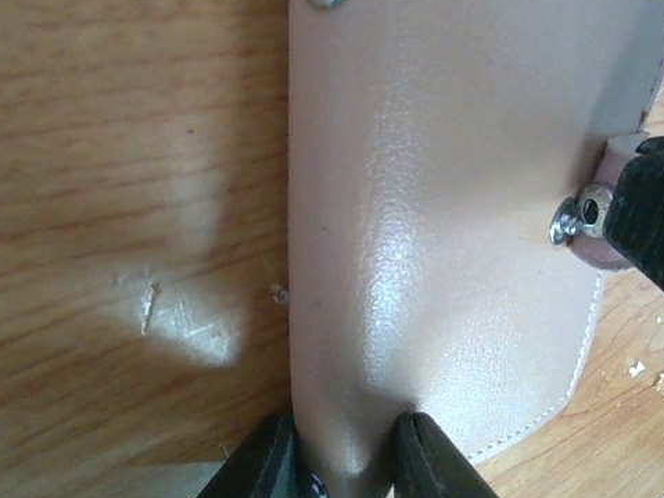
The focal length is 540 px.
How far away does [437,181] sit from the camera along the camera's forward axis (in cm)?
7.2

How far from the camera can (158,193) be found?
7.0cm

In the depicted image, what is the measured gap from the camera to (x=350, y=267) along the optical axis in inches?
2.74

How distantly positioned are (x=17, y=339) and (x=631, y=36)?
10.2 centimetres

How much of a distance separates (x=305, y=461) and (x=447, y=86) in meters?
0.059

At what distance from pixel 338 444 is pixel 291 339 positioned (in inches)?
0.69

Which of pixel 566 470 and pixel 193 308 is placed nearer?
pixel 193 308

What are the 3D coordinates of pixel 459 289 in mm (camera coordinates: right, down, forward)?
(20, 6, 84)

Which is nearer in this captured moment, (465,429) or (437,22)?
(437,22)

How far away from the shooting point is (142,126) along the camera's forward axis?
0.066 metres

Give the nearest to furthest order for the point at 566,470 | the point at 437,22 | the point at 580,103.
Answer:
the point at 437,22
the point at 580,103
the point at 566,470

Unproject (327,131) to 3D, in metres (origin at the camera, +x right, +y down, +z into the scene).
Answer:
(0.000, -0.014, 0.063)

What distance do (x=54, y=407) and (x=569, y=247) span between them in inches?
3.43

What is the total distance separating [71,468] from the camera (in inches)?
3.00

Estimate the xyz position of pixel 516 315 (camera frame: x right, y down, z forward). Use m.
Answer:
(0.034, 0.012, 0.100)

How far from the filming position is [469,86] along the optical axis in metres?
0.070

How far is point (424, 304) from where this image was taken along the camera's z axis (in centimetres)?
8.0

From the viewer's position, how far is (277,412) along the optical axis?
0.316 ft

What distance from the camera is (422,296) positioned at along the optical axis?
0.078m

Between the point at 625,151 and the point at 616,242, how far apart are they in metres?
0.017

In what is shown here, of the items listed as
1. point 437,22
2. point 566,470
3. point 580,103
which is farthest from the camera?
point 566,470

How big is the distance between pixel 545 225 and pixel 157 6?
6.8cm

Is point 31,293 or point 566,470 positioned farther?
point 566,470
